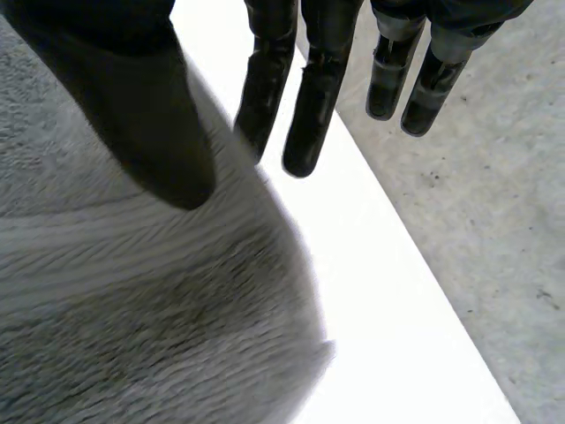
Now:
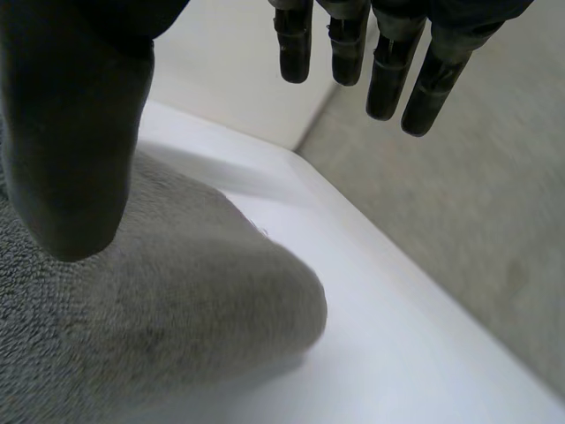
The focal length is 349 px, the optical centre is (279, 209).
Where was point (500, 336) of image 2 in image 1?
[357, 134]
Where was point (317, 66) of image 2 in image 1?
out of view
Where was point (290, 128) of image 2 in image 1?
out of view
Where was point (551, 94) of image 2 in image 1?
out of view
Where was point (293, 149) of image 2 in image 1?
out of view
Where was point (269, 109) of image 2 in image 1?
out of view
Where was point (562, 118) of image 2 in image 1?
out of view
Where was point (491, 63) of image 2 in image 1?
out of view
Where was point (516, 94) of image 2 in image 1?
out of view
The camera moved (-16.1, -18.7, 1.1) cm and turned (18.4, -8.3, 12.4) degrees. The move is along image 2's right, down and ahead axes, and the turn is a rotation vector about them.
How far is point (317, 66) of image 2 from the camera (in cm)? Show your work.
Same point in image 1: out of view, so can't triangulate
Estimated depth ≈ 85.2 cm
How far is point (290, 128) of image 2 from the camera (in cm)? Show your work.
Same point in image 1: out of view, so can't triangulate
Estimated depth ≈ 91.8 cm
